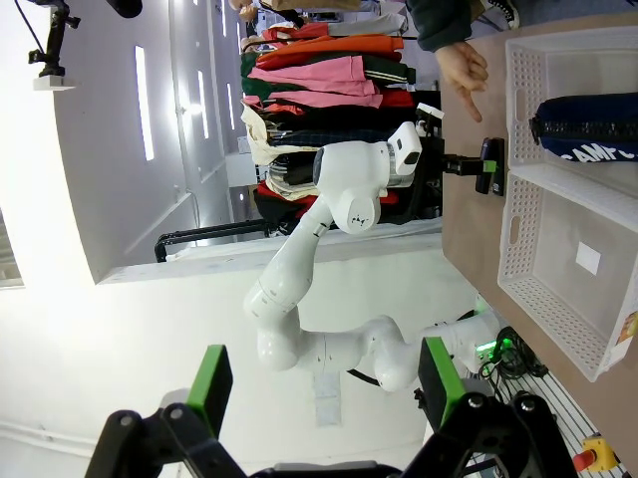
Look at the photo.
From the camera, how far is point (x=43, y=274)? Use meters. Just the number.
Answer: 1.79
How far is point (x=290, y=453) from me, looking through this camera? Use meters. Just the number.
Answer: 2.41
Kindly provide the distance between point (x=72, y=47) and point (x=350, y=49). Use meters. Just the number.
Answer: 1.62
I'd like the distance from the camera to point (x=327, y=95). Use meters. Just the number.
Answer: 1.63
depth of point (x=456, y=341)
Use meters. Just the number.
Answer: 0.96
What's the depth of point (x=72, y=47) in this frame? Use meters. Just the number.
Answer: 1.52
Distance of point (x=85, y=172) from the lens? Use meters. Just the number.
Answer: 1.79
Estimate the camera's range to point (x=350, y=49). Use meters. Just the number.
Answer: 1.59
